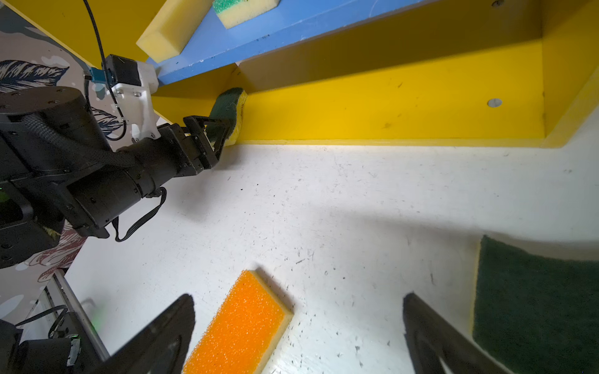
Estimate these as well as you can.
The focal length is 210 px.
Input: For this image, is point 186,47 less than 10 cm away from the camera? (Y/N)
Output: N
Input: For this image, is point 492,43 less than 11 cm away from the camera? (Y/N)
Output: N
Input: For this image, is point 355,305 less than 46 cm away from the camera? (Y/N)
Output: Y
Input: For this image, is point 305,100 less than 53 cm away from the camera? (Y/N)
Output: Y
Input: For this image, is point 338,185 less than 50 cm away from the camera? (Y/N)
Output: Y
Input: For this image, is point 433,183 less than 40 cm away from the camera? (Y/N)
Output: Y
